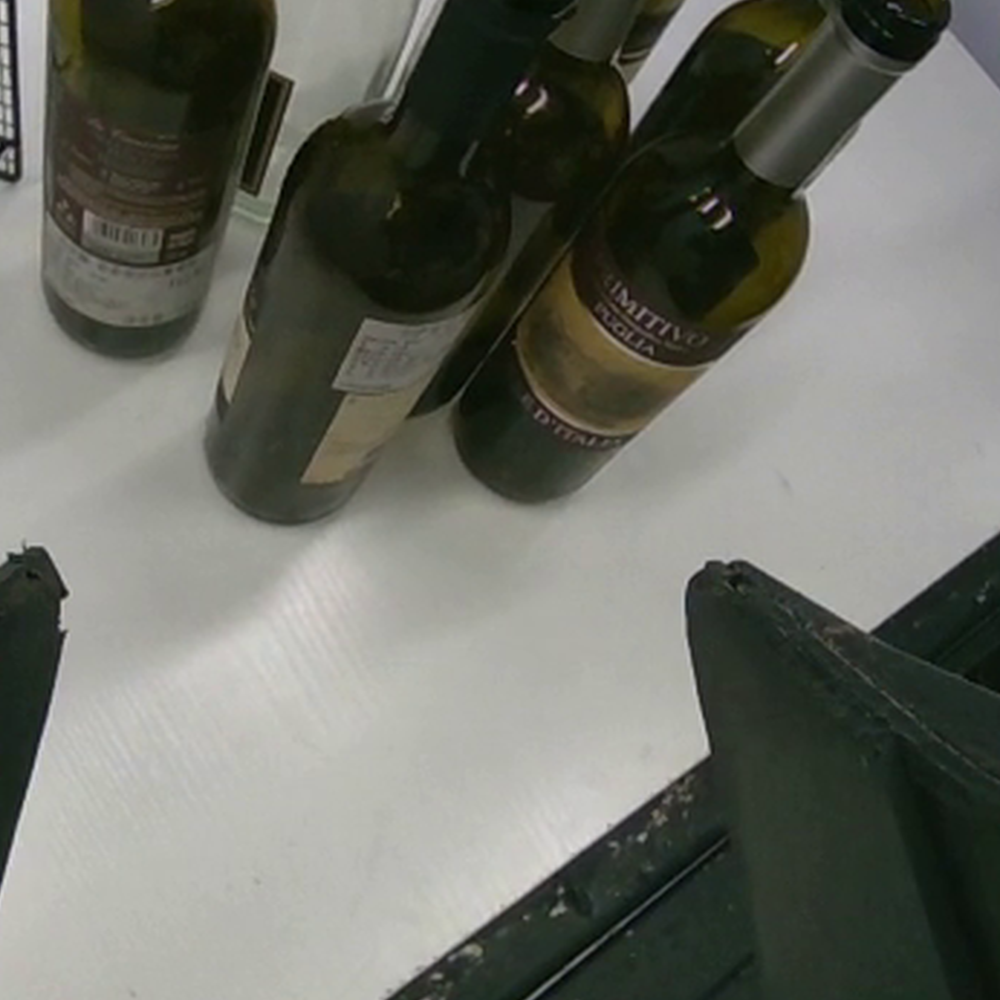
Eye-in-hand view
- Sweeping the dark wine bottle at x=550, y=154 closer to the label at x=134, y=197: fingers go on which side of the dark wine bottle at x=550, y=154, right or left, in the camera view?
[A] left
[B] right
- [B] right
- Is it true or false that the label at x=134, y=197 lies on the side of the dark wine bottle at x=550, y=154 opposite the left?
[A] true
[B] false
- [B] false
